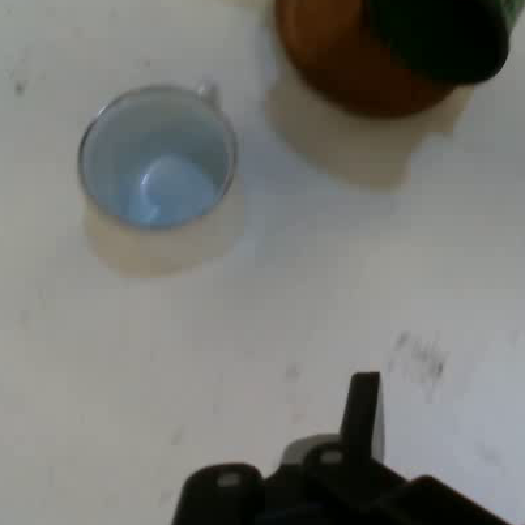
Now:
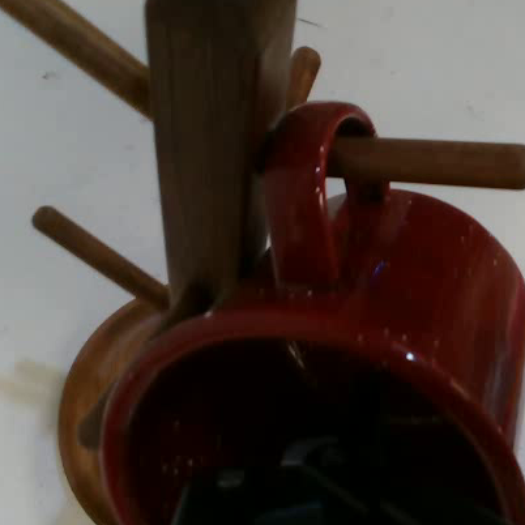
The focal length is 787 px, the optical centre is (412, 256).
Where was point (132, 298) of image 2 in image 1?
out of view
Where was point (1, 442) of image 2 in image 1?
[234, 34]
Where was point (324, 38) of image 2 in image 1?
out of view
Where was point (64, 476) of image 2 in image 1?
[277, 58]
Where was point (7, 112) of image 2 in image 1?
out of view
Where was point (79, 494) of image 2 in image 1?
[289, 60]
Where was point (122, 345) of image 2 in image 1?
out of view
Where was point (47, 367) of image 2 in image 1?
out of view
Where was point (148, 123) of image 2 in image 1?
out of view
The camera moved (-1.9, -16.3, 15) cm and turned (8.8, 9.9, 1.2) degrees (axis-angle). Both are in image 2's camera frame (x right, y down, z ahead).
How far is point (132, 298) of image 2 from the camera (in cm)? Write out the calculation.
Match in image 1: out of view, so can't triangulate
Depth by eye ≈ 44.9 cm
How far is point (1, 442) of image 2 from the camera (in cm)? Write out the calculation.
Match in image 1: (234, 34)
Lens distortion: too large to triangulate
Depth by eye ≈ 40.4 cm
